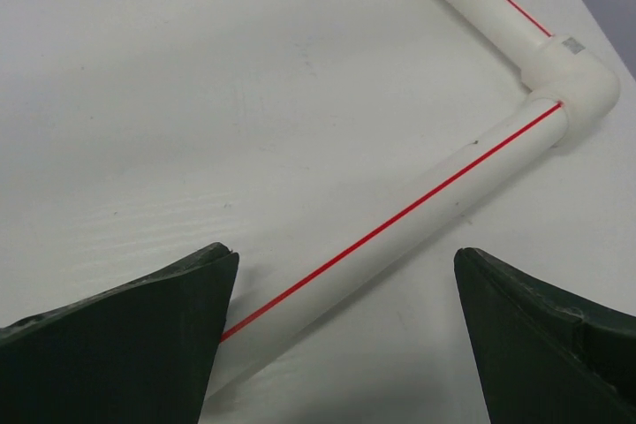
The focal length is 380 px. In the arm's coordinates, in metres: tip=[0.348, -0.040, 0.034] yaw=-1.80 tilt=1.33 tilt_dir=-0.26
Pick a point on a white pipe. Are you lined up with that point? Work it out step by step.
White pipe: at (566, 77)
Going straight down, the gripper lands at: (343, 264)
Offset right in the image ≈ 0.118 m
Offset up in the image ≈ 0.106 m
Image right, in the arm's axes = (cos(yaw), sin(yaw)) = (cos(-1.80), sin(-1.80)) = (-0.227, -0.974)
Image up, in the arm's axes = (-sin(yaw), cos(yaw)) = (0.974, -0.227)
Move = offset right × image right + offset up × image up = 0.118 × (-0.227, -0.974) + 0.106 × (0.974, -0.227) = (0.076, -0.139) m
New position = tip + move = (0.348, -0.040) + (0.076, -0.139) = (0.424, -0.179) m
Length of the move = √(0.076² + (-0.139)²) = 0.158 m
Lined up (within 0.02 m)? 0.158 ≥ 0.02, so no
